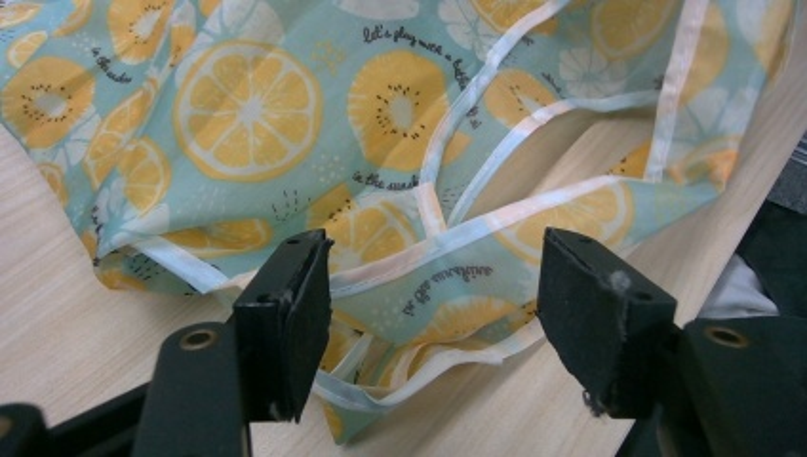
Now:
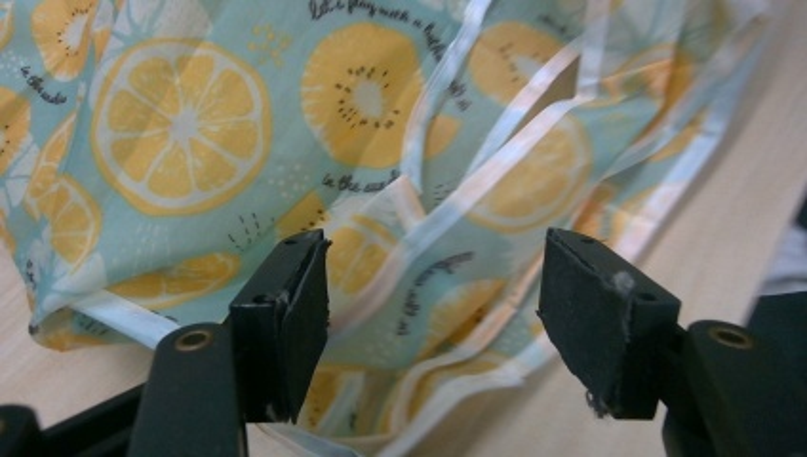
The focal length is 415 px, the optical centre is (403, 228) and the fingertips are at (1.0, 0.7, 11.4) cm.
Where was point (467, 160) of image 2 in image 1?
[474, 170]
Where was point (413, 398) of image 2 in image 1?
[412, 364]
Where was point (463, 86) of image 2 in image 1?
[476, 108]
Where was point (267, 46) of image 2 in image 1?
[326, 58]
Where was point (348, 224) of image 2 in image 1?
[376, 207]
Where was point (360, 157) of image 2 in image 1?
[387, 159]
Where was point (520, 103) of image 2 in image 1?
[523, 128]
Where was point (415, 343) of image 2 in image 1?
[417, 327]
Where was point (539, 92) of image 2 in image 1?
[539, 123]
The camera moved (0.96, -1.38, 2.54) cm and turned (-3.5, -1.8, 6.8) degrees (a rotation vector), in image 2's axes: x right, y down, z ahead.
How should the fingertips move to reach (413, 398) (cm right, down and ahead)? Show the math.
In image 1: (412, 364)
Lens distortion: small
Without the rotation = (412, 364) rotated by (3.5, 1.8, -6.8) degrees = (439, 334)
Shift in y = 334 - 398 = -64 px
Pixels from centre = 334 - 228 = 106 px
Depth = (focal length * move down - pixels from centre * move ahead) / shift = (415 * (-1.38) - 106 * 2.54) / (-64) = (-572.7 - 269.24) / (-64) = -841.94 / (-64) = 13.2 cm
Right of the camera = (x - centre x) * depth / focal length = (413 - 403) * 13.2 / 415 = 0.3 cm
Down from the camera = (y - centre y) * depth / focal length = (398 - 228) * 13.2 / 415 = 5.4 cm
From the fingertips = (right, down, depth) - fingertips = (0.3, 5.4, 13.2) - (1.0, 0.7, 11.4) = (-0.7, 4.7, 1.8) cm
Is that point where the fingertips would close? no
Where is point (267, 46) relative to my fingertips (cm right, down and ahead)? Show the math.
In image 1: (326, 58)
Lens distortion: small
Without the rotation = (326, 58) rotated by (3.5, 1.8, -6.8) degrees = (316, 39)
Shift in x = 316 - 267 = 49 px
Pixels from centre = 316 - 403 = -87 px
Depth = (focal length * move right - pixels from centre * move ahead) / shift = (415 * 0.96 - (-87) * 2.54) / 49 = (398.4 - (-220.98)) / 49 = 619.38 / 49 = 12.6 cm
Right of the camera = (x - centre x) * depth / focal length = (267 - 403) * 12.6 / 415 = -4.1 cm
Down from the camera = (y - centre y) * depth / focal length = (46 - 228) * 12.6 / 415 = -5.5 cm
From the fingertips = (right, down, depth) - fingertips = (-4.1, -5.5, 12.6) - (1.0, 0.7, 11.4) = (-5.1, -6.2, 1.2) cm
Is that point where the fingertips would close? no
